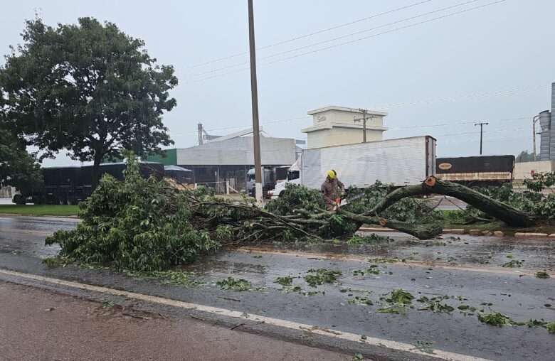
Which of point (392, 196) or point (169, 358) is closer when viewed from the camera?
point (169, 358)

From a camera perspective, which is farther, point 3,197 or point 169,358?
point 3,197

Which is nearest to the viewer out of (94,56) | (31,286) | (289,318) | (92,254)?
(289,318)

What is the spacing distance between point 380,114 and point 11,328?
216 feet

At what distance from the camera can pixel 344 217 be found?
29.7 ft

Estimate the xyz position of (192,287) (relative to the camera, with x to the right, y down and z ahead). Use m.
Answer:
(-1.19, 1.50, 5.71)

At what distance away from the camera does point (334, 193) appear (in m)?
10.9

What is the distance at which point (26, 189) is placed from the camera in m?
31.8

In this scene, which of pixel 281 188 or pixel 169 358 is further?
pixel 281 188

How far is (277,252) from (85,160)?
22621 millimetres

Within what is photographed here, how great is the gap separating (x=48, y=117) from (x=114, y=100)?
13.4ft

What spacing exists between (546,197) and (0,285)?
37.6 feet

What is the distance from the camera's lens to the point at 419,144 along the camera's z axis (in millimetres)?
22703

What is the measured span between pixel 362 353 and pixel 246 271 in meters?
3.24

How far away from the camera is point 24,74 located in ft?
72.6

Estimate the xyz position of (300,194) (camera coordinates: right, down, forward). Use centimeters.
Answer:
(59, 35, 1030)

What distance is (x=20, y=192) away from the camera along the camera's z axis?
3500 centimetres

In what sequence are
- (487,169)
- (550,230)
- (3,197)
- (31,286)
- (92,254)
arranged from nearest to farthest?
(31,286) < (92,254) < (550,230) < (487,169) < (3,197)

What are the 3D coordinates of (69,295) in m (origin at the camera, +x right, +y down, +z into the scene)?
(-2.90, 1.60, 5.67)

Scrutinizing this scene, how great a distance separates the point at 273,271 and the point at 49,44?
73.7 ft

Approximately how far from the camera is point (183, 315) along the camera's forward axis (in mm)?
4621

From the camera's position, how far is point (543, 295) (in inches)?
185

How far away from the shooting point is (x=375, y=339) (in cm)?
372
